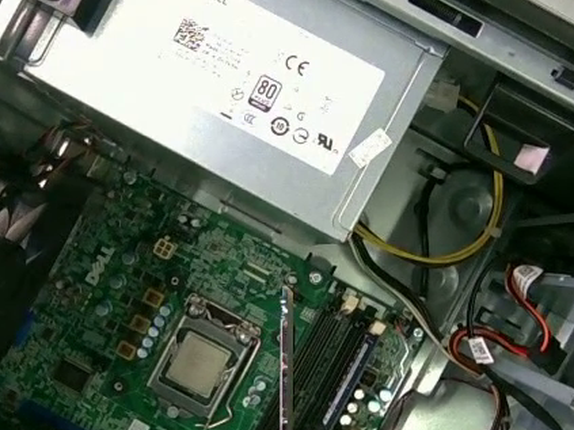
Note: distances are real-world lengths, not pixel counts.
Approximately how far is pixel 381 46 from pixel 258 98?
0.048m

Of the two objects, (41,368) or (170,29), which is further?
(41,368)

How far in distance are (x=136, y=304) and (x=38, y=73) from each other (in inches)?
6.77

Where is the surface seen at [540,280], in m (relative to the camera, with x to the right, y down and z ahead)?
(0.131, 0.034, 0.284)

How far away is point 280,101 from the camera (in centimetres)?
19.8

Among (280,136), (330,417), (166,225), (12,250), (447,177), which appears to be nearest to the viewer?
(280,136)

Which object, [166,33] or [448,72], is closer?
[166,33]

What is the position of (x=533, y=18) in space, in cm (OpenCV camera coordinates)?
(8.2, -6.5, 18.8)

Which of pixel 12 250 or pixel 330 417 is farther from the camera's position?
pixel 330 417

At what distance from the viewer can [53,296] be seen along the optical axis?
326 mm

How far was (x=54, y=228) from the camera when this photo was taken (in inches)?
10.41

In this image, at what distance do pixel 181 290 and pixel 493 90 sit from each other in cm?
21.1

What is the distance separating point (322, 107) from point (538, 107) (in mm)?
78

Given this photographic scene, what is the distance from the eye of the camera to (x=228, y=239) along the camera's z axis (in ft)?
1.096

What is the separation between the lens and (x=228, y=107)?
0.645 feet

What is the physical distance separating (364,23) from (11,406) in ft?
0.942

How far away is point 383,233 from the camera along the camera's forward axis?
35.0 centimetres

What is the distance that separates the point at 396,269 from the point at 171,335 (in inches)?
5.83

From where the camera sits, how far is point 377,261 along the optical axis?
344 millimetres

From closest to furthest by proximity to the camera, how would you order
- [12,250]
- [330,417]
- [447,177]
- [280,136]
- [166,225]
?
[280,136] → [12,250] → [330,417] → [166,225] → [447,177]

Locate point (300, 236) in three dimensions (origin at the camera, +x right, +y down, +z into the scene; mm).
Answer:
(8, 14, 336)

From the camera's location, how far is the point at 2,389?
318 mm

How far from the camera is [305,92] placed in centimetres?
19.9
